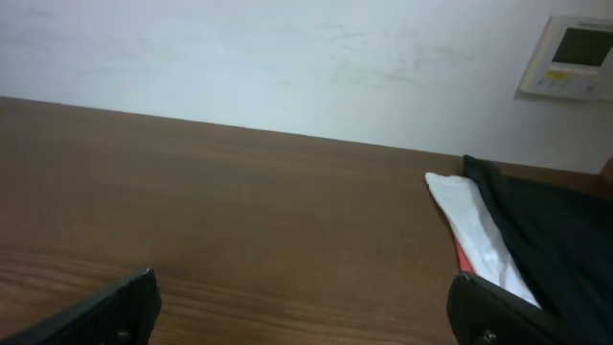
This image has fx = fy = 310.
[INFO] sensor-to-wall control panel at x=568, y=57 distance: 20.9 inches
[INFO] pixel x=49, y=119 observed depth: 22.9 inches
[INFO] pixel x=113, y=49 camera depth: 23.1 inches
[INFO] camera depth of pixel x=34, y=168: 17.1 inches
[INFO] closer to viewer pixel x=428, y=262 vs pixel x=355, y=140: Pixel x=428, y=262
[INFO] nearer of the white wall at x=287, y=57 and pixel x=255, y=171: Pixel x=255, y=171
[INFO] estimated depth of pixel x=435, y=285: 12.8 inches
